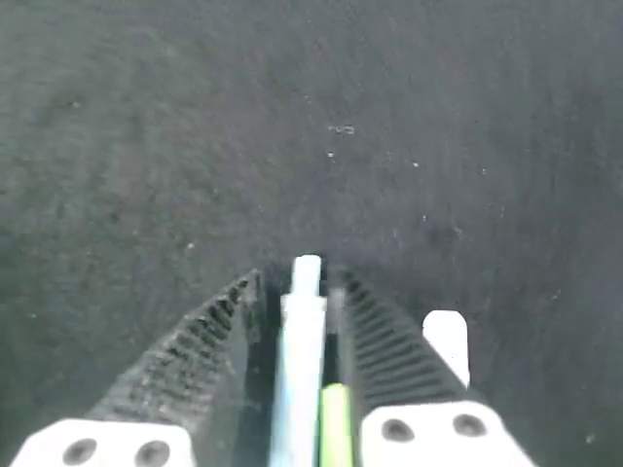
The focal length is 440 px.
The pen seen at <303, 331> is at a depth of 115 mm.
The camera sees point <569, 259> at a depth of 132 mm.
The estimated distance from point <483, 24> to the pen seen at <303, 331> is 113 mm.
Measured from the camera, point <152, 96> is 137 mm away.
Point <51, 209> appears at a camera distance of 131 mm.
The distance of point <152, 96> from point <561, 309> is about 138 mm.
